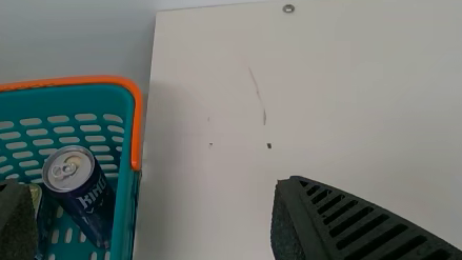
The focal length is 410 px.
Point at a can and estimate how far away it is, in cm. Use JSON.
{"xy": [74, 179], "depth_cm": 40.4}
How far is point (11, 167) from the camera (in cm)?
54.0
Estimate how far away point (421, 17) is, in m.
0.473
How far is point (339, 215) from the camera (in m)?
0.101
